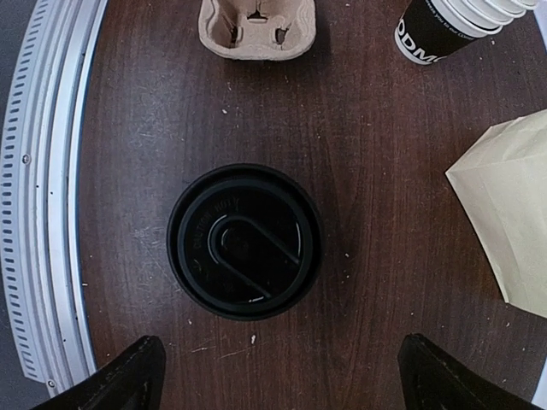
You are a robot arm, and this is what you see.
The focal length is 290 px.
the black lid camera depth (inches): 5.8
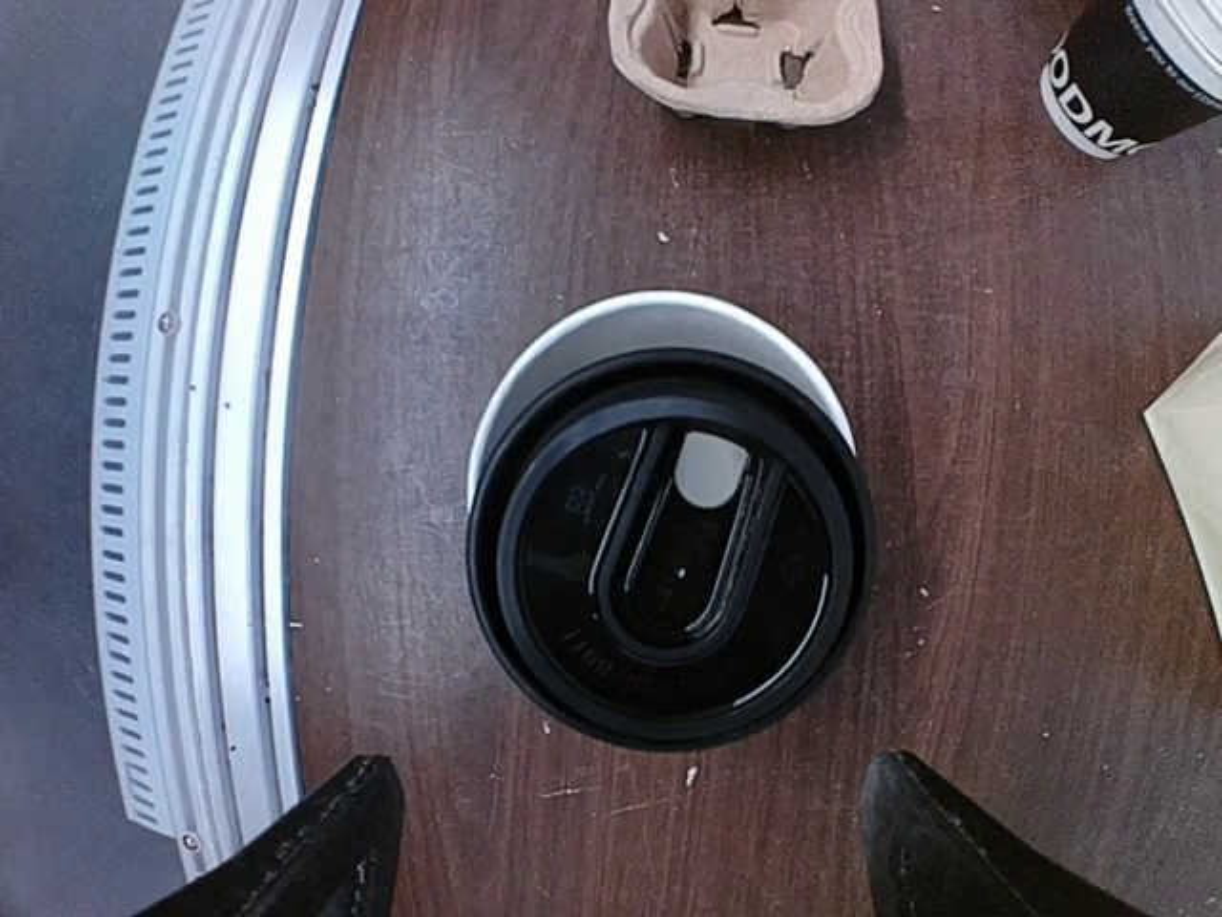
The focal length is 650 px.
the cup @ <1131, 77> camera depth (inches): 7.0
